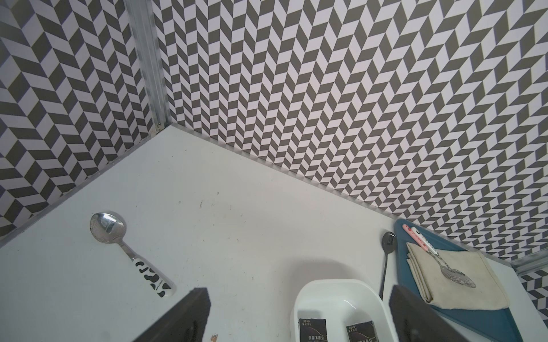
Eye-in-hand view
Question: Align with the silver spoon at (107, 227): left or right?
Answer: left

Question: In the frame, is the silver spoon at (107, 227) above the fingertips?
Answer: yes

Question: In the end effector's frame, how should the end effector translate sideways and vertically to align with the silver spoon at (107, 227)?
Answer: 12.0 inches to the left, 4.9 inches down

